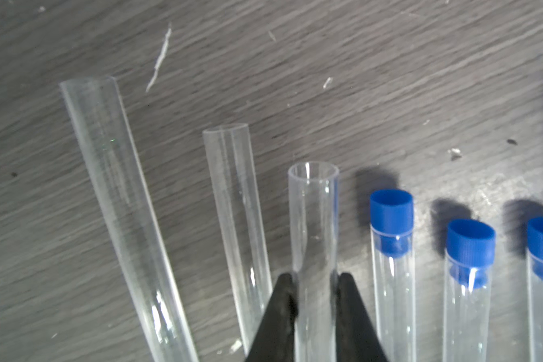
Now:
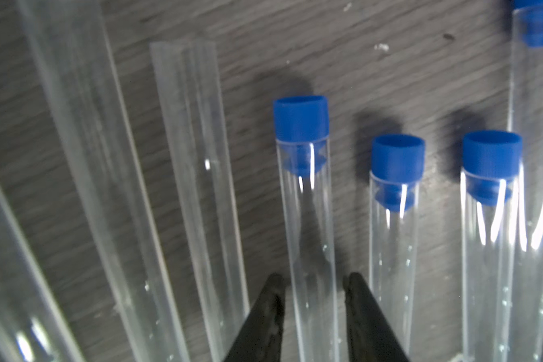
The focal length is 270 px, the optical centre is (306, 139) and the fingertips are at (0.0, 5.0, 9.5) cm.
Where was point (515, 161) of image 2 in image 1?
out of view
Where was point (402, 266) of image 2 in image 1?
[473, 331]
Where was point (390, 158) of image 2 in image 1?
[464, 245]
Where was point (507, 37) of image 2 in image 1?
out of view
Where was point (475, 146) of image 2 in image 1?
[538, 237]
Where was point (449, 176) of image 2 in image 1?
[515, 253]
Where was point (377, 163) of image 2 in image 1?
[452, 246]
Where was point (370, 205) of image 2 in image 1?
[445, 276]
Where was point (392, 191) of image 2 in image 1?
[465, 272]
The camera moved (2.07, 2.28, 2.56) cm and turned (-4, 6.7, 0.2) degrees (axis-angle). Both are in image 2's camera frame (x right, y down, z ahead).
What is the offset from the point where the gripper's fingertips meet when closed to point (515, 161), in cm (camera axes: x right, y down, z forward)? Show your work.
In image 1: out of view, so can't triangulate
Depth by eye ~ 8.0 cm
Right of the camera = (x - centre x) * depth / focal length = (515 - 306) * 8.0 / 270 = 6.2 cm
Down from the camera = (y - centre y) * depth / focal length = (161 - 139) * 8.0 / 270 = 0.7 cm
From the fingertips = (right, down, depth) - fingertips = (6.2, 0.7, 8.0) - (0.0, 5.0, 9.5) = (6.2, -4.3, -1.5) cm
Between the fingers? no
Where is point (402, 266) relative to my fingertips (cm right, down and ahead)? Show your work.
In image 1: (473, 331)
Lens distortion: small, but non-square pixels can throw off triangulation
Depth by eye ~ 10.0 cm
Right of the camera ~ 3.6 cm
Down from the camera ~ 4.4 cm
From the fingertips = (right, down, depth) - fingertips = (3.6, 4.4, 10.0) - (0.0, 5.0, 9.5) = (3.6, -0.6, 0.5) cm
Between the fingers? maybe
